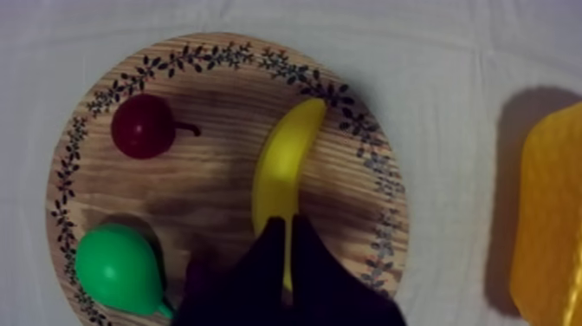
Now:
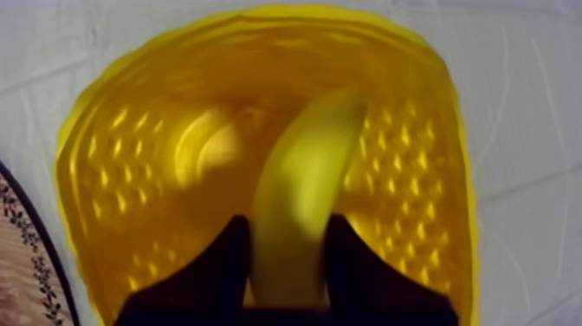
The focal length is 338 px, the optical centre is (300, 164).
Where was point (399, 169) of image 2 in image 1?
out of view
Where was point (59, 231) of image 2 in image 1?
[413, 187]
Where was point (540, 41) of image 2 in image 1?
out of view
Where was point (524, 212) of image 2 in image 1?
out of view
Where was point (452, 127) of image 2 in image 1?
out of view
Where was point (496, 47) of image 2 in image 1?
out of view
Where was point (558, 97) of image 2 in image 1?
out of view
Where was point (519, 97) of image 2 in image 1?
out of view
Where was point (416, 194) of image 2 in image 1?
out of view
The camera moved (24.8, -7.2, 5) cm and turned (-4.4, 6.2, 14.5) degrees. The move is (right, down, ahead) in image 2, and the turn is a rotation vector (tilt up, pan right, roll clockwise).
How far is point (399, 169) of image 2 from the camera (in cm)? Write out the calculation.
In image 1: out of view, so can't triangulate
Depth ~ 19.7 cm
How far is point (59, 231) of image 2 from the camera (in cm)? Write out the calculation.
In image 1: (413, 187)
Lens distortion: too large to triangulate
Depth ~ 21.0 cm
